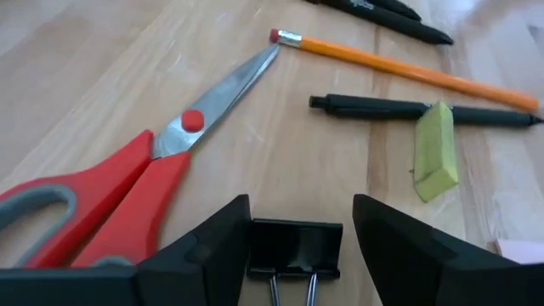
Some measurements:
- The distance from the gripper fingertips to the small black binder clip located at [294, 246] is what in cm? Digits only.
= 2.3
